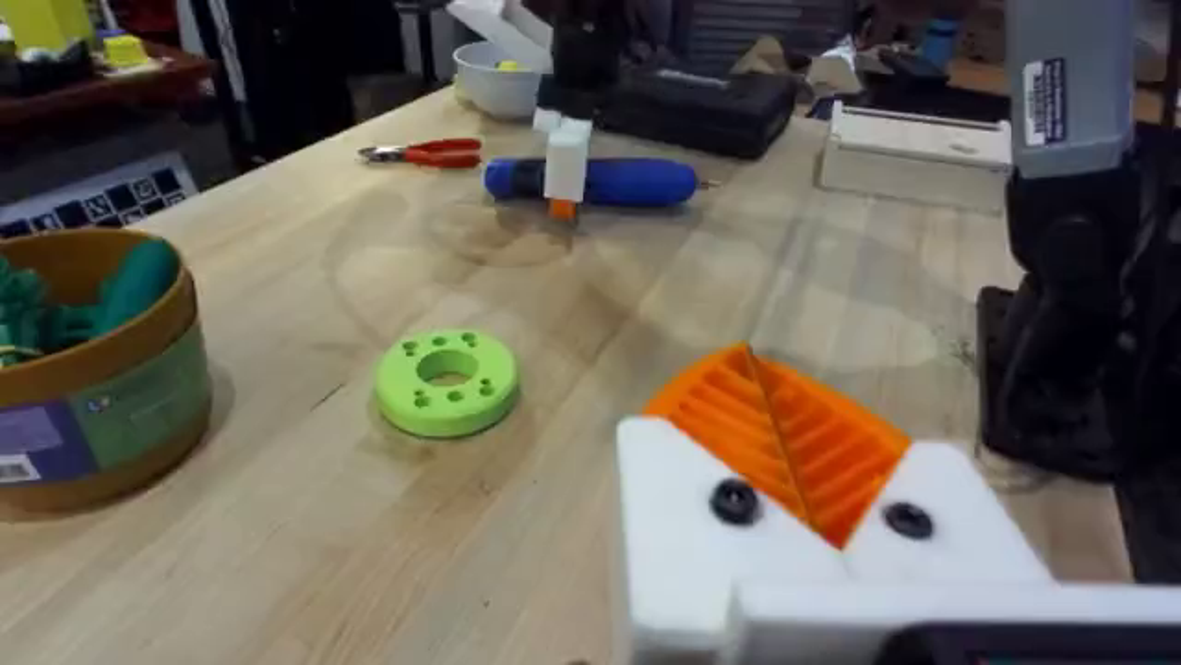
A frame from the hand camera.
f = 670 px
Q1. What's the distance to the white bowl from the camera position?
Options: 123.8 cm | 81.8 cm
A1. 81.8 cm

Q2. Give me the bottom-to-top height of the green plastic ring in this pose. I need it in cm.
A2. 2.2 cm

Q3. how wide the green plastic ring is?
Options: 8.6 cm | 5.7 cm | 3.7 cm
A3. 8.6 cm

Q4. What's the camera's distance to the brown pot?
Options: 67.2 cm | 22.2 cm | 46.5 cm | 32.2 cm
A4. 32.2 cm

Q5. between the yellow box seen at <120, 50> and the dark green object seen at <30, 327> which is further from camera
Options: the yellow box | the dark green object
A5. the yellow box

